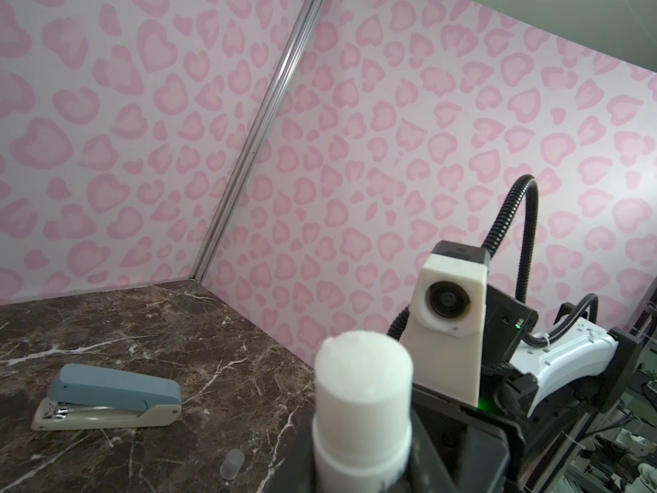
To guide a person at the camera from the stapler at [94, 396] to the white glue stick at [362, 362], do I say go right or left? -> right
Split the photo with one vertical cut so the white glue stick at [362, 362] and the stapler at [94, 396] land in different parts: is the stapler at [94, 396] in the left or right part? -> left
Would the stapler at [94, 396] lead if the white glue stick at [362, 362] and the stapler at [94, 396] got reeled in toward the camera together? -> no
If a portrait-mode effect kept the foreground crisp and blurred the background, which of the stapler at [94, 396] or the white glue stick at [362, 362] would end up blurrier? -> the stapler
